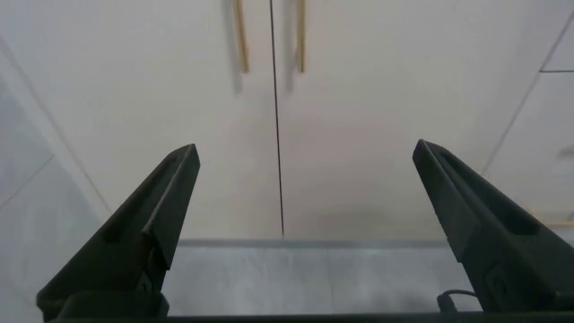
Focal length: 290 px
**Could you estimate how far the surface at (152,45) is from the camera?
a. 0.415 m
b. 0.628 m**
a. 0.415 m

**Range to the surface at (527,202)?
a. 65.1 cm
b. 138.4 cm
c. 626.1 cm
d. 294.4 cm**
a. 65.1 cm

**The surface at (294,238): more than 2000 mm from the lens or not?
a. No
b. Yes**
a. No

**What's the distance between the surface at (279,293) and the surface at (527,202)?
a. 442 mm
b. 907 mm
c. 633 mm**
c. 633 mm

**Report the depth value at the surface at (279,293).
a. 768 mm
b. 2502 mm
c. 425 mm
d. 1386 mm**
a. 768 mm

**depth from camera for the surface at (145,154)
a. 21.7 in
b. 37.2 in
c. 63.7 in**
a. 21.7 in

